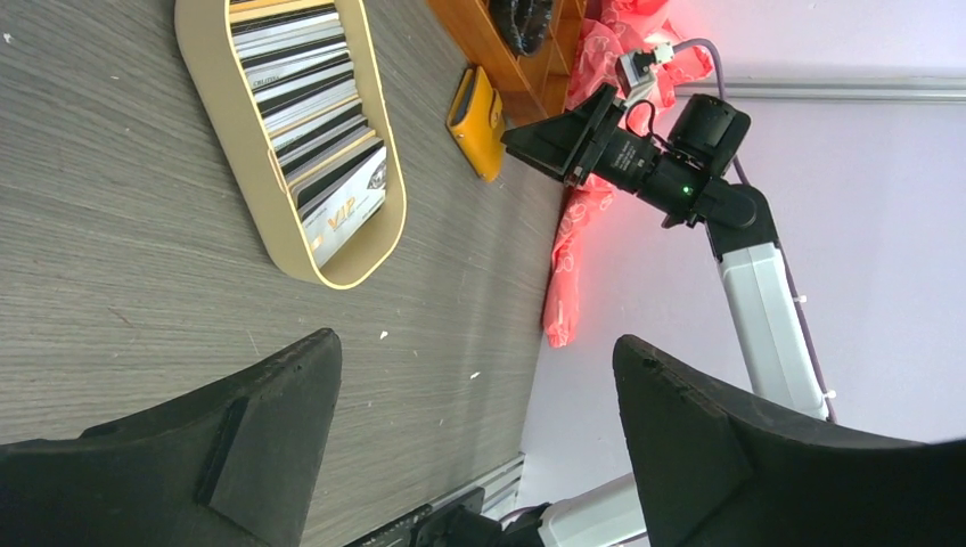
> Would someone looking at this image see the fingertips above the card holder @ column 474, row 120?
No.
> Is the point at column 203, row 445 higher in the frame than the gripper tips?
No.
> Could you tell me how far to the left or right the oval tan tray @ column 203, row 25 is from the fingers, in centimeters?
12.2 centimeters to the left.
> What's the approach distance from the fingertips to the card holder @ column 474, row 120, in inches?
13.8 inches.
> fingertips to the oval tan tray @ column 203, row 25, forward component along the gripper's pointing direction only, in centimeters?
14.3 centimeters.
